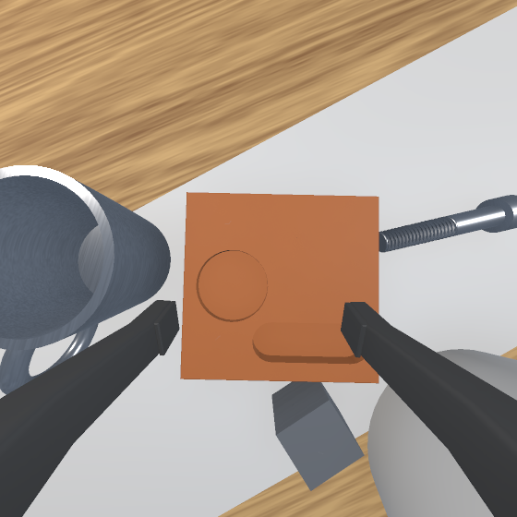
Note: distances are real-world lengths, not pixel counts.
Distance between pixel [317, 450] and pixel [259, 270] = 4 inches
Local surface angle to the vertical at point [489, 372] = 7 deg
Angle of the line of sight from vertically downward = 2 deg
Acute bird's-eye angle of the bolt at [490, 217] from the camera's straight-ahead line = 75 deg
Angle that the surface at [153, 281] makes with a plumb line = 5 deg
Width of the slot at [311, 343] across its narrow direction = 1 inch
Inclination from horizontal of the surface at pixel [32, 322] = 87 deg
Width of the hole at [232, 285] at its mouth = 2 inches
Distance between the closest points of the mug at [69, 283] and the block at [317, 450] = 5 inches
